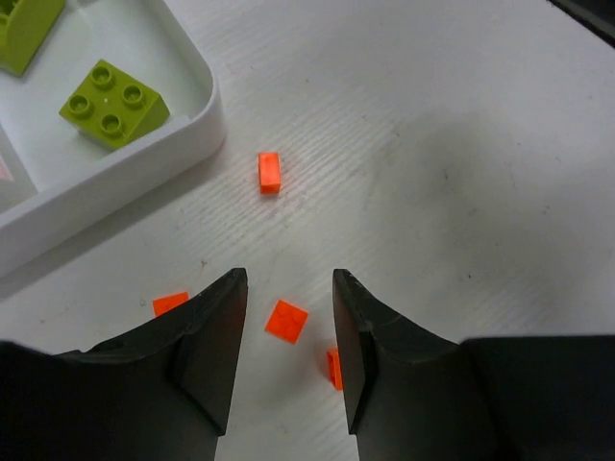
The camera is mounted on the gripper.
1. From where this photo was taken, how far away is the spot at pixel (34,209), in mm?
Somewhere near 134 millimetres.
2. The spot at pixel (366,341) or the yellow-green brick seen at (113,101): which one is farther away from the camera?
The yellow-green brick seen at (113,101) sits farther back.
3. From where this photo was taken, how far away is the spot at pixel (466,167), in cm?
About 20.3 centimetres.
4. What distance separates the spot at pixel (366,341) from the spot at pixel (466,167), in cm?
~15.5 centimetres
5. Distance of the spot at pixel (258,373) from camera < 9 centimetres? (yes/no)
no
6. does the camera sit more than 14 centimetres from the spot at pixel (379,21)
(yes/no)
yes
